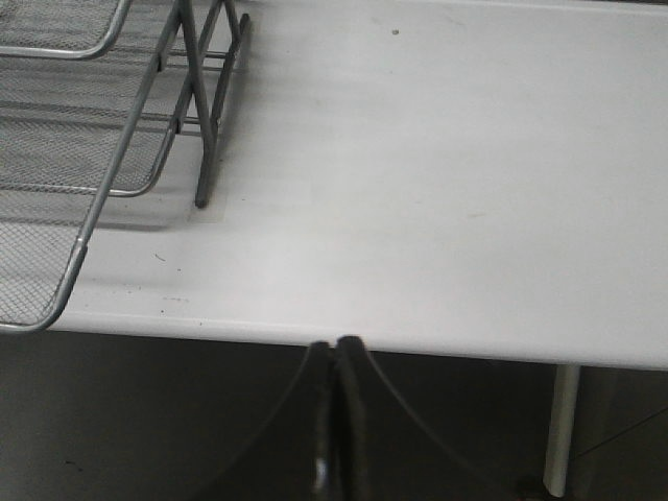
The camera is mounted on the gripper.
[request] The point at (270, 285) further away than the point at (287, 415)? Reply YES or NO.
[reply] YES.
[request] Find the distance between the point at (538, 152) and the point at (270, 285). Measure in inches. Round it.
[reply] 11 inches.
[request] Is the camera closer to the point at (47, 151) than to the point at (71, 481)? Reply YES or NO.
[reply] YES.
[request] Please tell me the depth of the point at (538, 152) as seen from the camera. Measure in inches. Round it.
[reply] 20 inches.
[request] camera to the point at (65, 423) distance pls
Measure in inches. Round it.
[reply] 40 inches.
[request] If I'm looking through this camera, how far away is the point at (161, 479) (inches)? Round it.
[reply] 38 inches.
